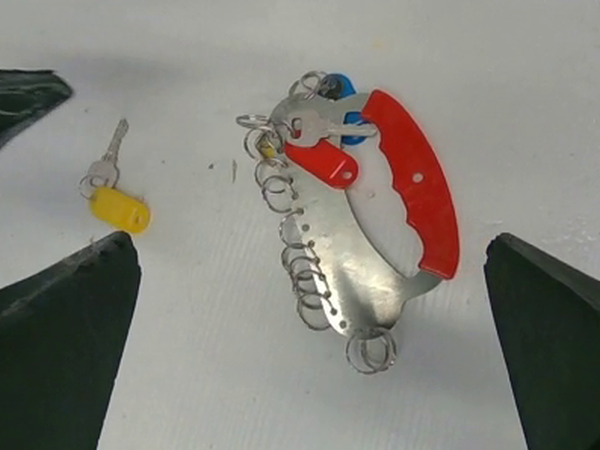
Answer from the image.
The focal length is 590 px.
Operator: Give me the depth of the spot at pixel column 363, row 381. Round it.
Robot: 33 cm
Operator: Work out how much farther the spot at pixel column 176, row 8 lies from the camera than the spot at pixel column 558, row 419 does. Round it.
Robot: 30 cm
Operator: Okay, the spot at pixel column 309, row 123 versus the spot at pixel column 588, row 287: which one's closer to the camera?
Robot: The spot at pixel column 588, row 287
